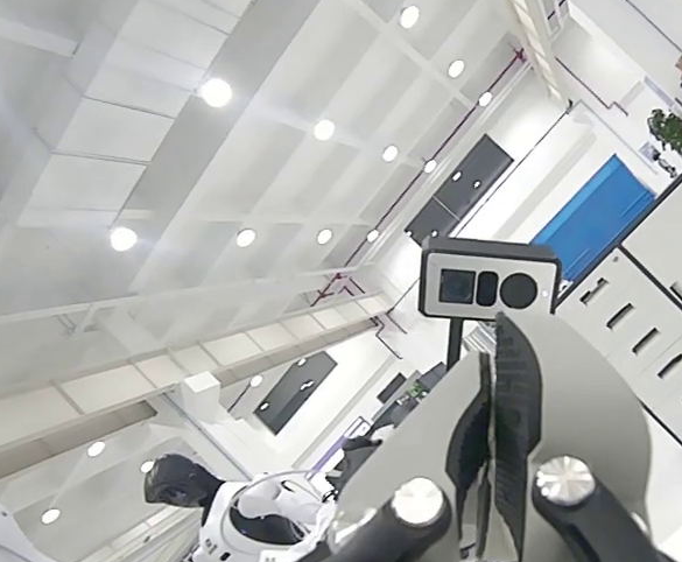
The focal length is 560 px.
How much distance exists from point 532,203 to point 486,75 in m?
1.725

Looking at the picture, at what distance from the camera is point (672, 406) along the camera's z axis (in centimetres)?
197.0

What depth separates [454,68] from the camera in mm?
6779

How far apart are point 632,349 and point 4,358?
5192 millimetres

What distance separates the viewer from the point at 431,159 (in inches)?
284.67

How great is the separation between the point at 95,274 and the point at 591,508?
587.5 centimetres

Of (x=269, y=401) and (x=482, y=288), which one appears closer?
(x=482, y=288)

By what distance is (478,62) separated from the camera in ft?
22.831

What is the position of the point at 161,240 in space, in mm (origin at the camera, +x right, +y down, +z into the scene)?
(-1603, -387, 5703)

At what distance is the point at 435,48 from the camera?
21.239 ft

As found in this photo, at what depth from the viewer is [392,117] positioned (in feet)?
22.064

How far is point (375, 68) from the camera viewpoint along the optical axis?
20.341 feet

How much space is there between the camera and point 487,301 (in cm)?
27.8

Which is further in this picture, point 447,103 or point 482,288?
point 447,103

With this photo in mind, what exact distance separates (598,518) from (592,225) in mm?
2392

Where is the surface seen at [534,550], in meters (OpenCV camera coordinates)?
(0.032, 0.044, 0.084)

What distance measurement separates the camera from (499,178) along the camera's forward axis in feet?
23.033

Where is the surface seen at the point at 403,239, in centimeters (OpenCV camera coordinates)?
(94.4, -61.6, 776.6)

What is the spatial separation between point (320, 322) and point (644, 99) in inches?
192.09

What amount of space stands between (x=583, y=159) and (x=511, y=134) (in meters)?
0.995
